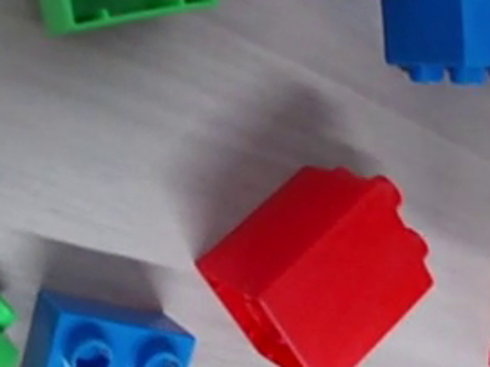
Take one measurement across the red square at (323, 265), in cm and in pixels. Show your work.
Real span ≈ 4.2 cm
Edge pixels: (267, 201), (384, 334)
Span in pixels = √((384 − 267)² + (334 − 201)²) = 177 px
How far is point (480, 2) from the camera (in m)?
0.165
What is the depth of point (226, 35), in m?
0.176
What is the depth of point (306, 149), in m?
0.189
